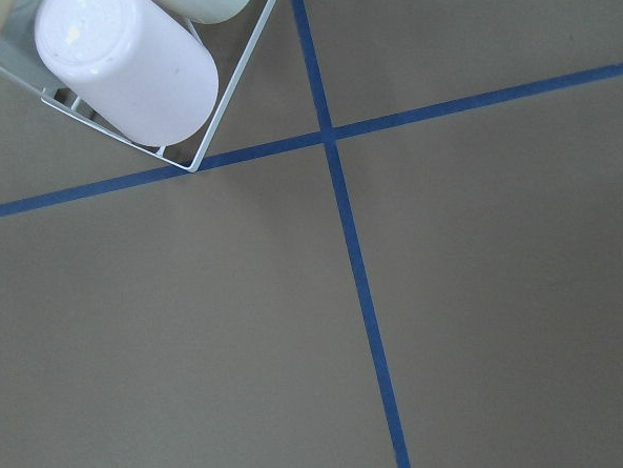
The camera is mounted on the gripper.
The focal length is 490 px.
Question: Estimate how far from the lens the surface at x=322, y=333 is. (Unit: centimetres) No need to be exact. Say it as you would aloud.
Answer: thirty-nine centimetres

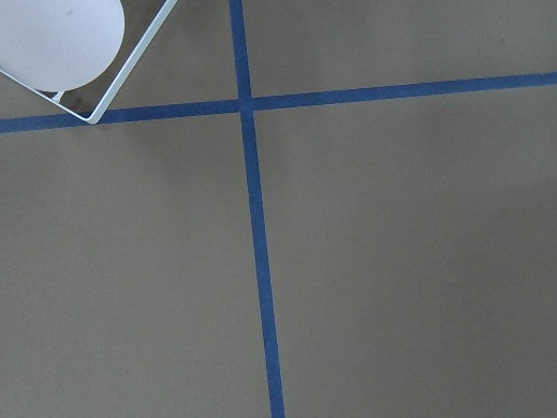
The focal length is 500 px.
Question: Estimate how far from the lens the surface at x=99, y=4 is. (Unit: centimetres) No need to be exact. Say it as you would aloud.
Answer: twenty-six centimetres

